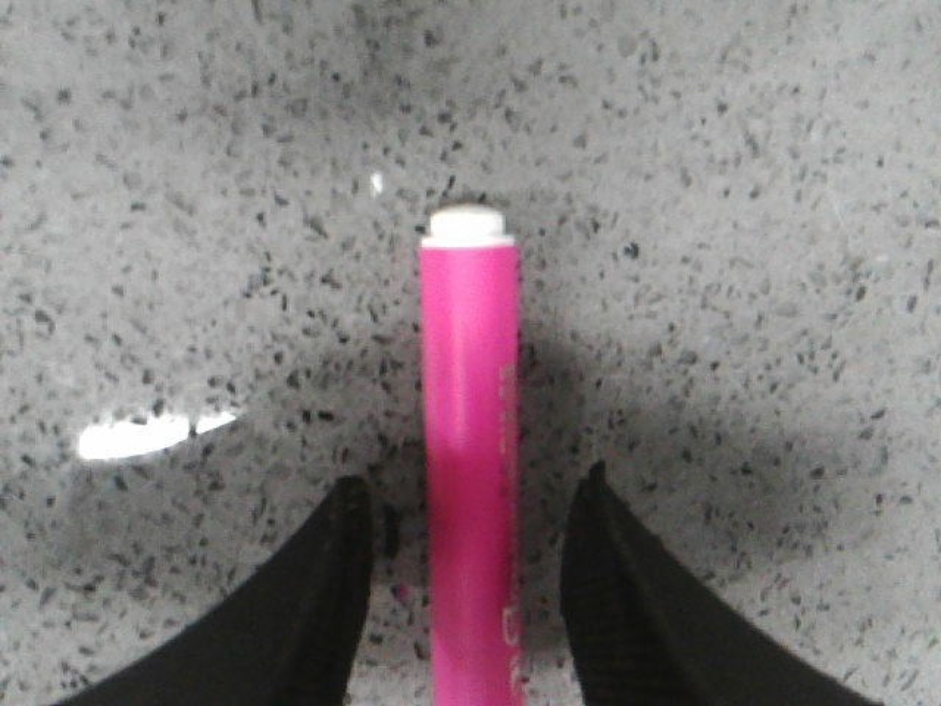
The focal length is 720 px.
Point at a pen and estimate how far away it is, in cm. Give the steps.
Position in the image: (471, 471)
Edge pixels: (426, 456), (516, 455)
Size in pixels = sqrt((516 - 426)^2 + (456 - 455)^2) = 90 px
True size ≈ 1.5 cm
Distance from the camera = focal length * true size / size in pixels = 720 * 1.5 / 90 = 12.0 cm
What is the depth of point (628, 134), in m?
0.125
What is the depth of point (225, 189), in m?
0.118
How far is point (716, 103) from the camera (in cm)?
12.6
